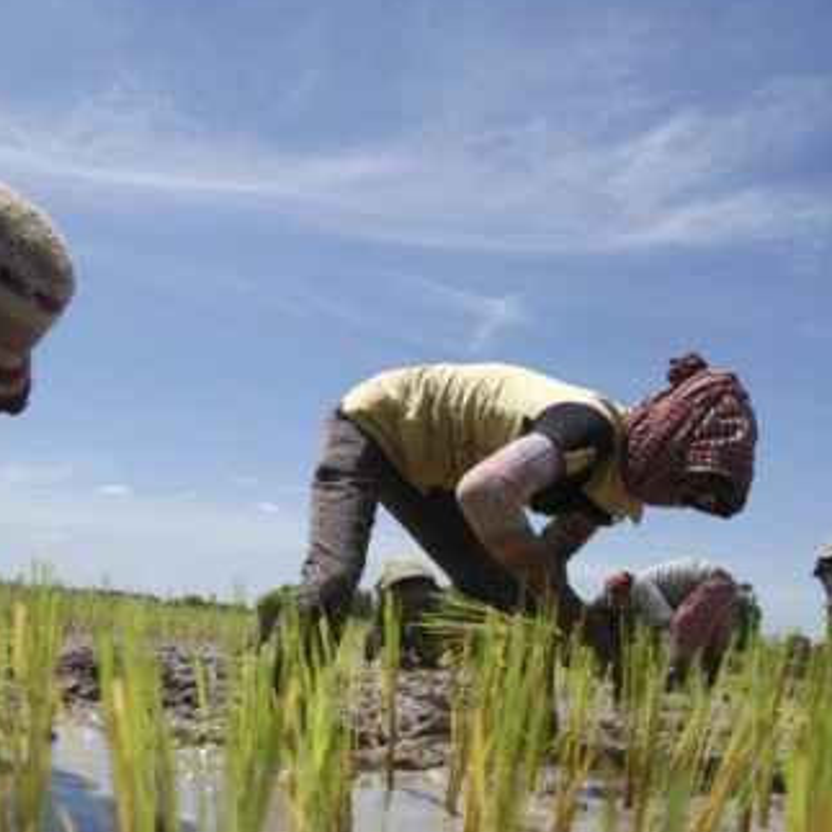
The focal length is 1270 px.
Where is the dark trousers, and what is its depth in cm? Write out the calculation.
Position in the image: (354, 529)
Opposite edges: (310, 495), (519, 593)
Apparent size = √((519 − 310)² + (593 − 495)²) = 231 px
True size ≈ 36.4 cm
Distance from the camera = focal length × true size ÷ apparent size = 1270 × 36.4 ÷ 231 = 200.1 cm
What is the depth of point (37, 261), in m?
1.330
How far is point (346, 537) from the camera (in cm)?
193.8
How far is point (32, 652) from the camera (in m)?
1.223
